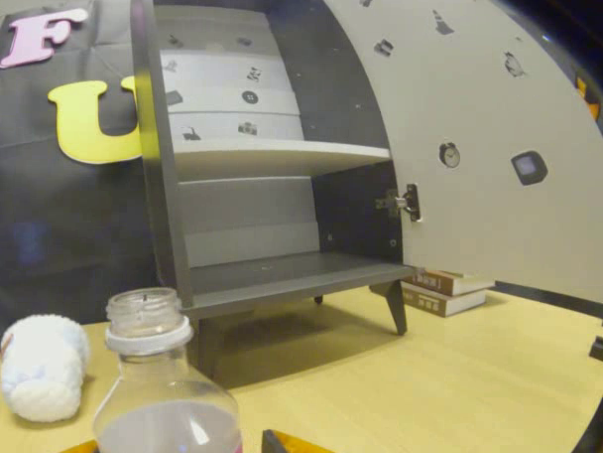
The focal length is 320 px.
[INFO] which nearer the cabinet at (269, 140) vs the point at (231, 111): The cabinet at (269, 140)
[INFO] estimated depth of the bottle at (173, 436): 8.5 centimeters
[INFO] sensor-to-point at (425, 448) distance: 23.9 centimeters
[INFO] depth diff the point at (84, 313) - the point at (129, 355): 53.1 centimeters
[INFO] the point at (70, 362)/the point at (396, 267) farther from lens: The point at (396, 267)
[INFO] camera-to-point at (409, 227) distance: 49.6 centimeters
